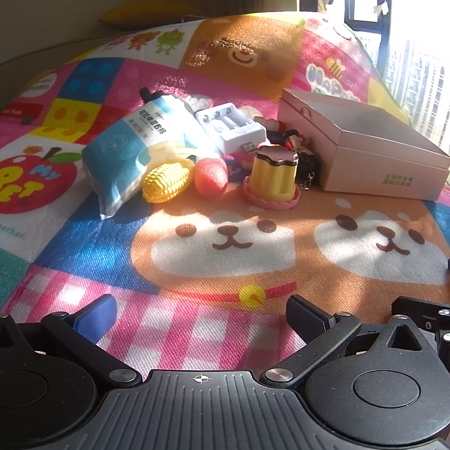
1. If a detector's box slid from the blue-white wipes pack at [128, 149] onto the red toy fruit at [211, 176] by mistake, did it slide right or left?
right
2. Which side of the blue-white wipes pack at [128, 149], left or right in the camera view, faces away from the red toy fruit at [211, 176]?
left
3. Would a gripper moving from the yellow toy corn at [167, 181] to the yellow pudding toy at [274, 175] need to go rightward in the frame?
yes
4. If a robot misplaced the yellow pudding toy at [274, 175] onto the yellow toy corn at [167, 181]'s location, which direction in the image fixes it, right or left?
right
